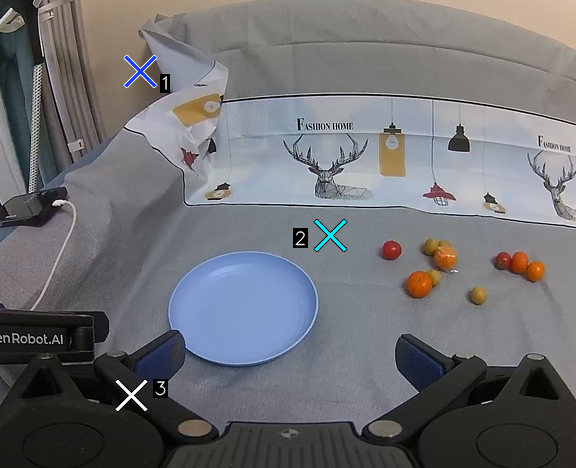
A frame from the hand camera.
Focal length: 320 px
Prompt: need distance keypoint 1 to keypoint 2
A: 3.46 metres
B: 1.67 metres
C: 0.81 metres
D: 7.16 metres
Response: C: 0.81 metres

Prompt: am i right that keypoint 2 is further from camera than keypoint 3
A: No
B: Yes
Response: B: Yes

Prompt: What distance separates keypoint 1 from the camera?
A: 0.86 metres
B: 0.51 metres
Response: A: 0.86 metres

